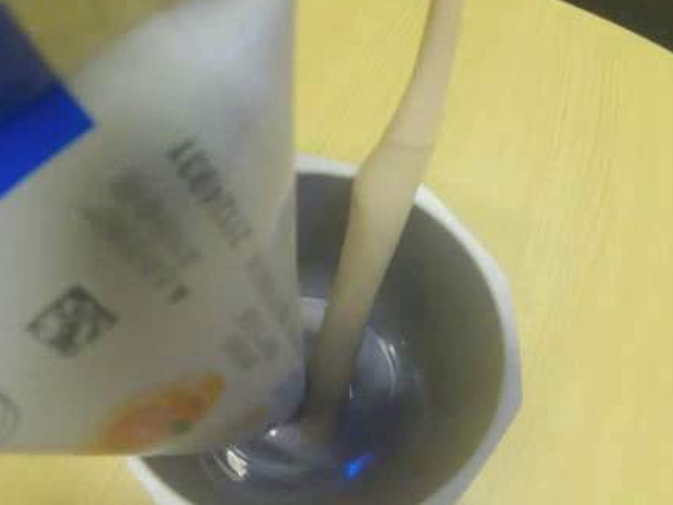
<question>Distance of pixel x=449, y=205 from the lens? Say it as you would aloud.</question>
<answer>Twenty-three centimetres.</answer>
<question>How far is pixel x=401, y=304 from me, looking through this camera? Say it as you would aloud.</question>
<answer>Thirteen centimetres.</answer>
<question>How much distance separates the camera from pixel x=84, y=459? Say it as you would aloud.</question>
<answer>Seventeen centimetres.</answer>
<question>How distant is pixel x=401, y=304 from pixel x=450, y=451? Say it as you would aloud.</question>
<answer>Five centimetres.</answer>
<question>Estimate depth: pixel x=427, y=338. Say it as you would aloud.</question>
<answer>Twelve centimetres.</answer>
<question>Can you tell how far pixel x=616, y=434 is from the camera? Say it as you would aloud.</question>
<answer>Nineteen centimetres.</answer>
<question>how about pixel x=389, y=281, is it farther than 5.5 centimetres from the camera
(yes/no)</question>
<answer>Yes.</answer>
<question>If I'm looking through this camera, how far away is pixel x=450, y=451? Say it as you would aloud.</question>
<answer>Nine centimetres.</answer>
